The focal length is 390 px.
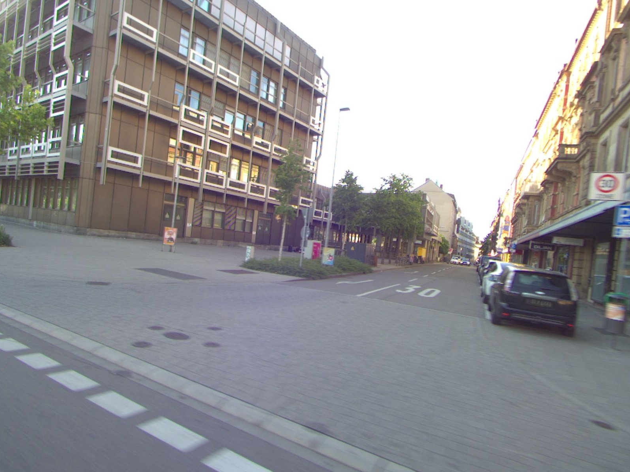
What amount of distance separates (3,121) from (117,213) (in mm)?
11112

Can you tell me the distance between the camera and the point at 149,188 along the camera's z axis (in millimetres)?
27344

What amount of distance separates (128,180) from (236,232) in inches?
420

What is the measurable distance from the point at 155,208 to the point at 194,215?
3.87 metres

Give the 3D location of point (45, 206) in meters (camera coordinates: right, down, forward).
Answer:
(-19.18, -2.01, 26.87)

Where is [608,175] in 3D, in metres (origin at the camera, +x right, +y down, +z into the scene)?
(6.21, -1.24, 8.56)

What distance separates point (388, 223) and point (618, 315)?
31.0 m

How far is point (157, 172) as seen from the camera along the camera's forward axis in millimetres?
27750

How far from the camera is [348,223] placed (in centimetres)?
2690

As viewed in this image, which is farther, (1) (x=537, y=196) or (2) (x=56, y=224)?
(1) (x=537, y=196)

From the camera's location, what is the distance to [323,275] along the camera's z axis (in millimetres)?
17903

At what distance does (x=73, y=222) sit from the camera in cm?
2400

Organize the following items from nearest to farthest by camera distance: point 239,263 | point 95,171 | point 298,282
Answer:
point 298,282 < point 239,263 < point 95,171

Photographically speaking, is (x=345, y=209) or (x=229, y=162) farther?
(x=229, y=162)

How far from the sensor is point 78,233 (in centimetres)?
2405

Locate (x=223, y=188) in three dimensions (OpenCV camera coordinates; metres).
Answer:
(-7.52, -3.69, 31.65)

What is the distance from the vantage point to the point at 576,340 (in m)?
8.90

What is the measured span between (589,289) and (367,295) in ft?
46.1

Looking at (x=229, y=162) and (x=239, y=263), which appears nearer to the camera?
(x=239, y=263)

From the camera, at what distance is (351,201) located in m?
26.1

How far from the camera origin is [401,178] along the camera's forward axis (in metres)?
45.7

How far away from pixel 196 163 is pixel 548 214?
27484 mm

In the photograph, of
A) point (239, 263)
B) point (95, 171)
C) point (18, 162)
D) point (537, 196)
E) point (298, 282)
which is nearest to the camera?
point (298, 282)
